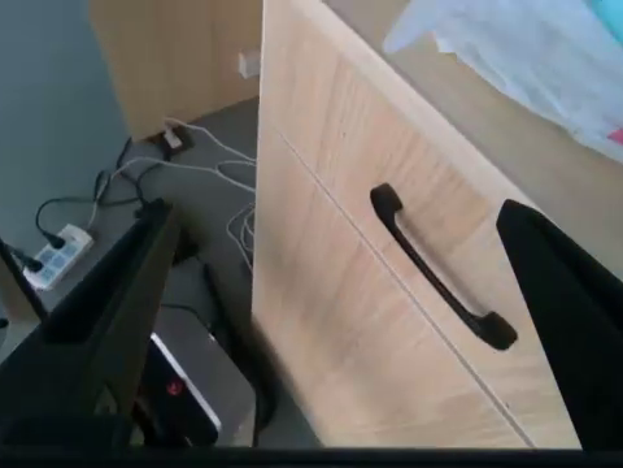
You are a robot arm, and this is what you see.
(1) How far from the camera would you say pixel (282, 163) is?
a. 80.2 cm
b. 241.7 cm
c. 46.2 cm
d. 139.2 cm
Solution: c
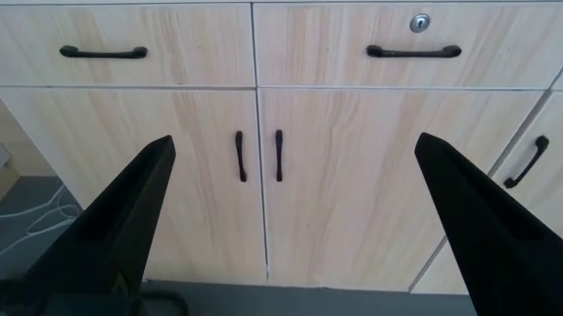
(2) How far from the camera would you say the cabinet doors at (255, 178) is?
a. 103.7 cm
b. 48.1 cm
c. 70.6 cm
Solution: c
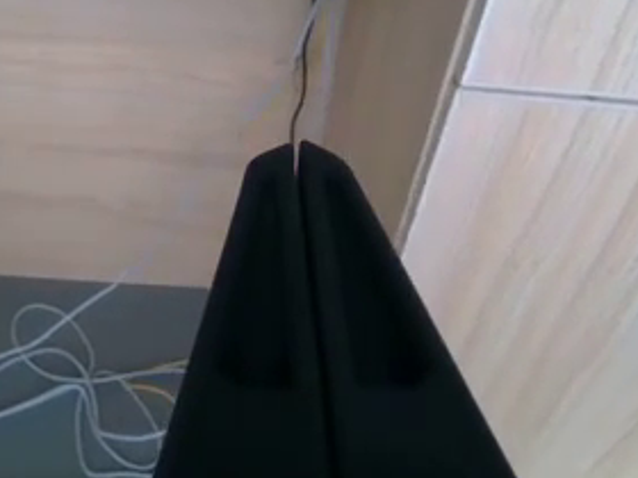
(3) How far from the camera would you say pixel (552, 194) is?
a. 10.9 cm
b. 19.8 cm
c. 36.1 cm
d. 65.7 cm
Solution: d
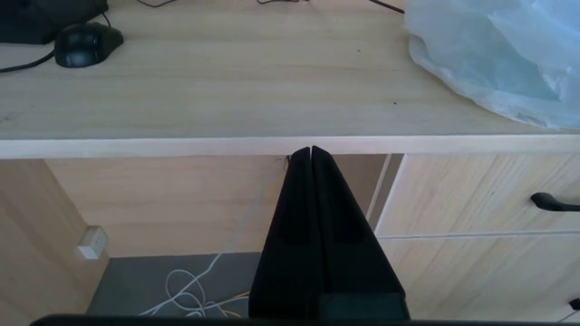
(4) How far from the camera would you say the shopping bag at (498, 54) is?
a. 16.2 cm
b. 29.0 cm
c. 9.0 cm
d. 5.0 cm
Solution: b
